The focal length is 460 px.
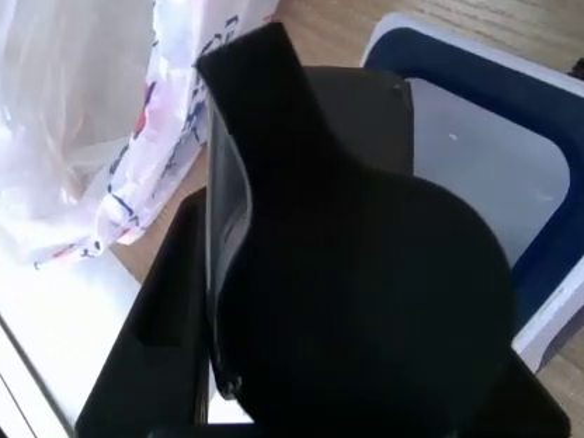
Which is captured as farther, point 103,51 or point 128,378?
point 103,51

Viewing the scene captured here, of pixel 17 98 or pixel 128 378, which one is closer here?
pixel 128 378

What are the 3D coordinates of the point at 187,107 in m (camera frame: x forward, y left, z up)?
(0.233, 0.054, 0.058)

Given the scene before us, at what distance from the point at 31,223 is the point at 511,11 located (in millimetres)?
289

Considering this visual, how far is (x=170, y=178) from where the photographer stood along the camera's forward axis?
265mm

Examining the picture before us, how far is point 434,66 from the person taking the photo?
0.146 meters

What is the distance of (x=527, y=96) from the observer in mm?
133

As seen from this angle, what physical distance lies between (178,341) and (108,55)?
0.901 feet

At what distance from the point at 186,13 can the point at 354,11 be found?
0.077m

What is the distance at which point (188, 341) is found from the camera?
0.080m

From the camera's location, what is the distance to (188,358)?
77mm

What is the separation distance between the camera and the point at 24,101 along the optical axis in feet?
1.024

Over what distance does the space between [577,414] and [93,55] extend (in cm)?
33.2

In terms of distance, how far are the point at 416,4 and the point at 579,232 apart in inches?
4.70

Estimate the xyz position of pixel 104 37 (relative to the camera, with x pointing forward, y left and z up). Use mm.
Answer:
(300, 127, 123)

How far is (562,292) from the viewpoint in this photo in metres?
0.129

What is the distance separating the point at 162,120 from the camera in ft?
0.777

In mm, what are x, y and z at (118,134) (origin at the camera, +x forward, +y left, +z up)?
(294, 115, 56)

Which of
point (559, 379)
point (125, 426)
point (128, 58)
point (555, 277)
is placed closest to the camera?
point (125, 426)

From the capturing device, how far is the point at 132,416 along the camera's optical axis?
6.7 centimetres

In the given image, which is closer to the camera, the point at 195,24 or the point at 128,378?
the point at 128,378

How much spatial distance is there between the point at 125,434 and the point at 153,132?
19.9 centimetres

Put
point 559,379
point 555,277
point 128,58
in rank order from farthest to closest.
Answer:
point 128,58 → point 559,379 → point 555,277
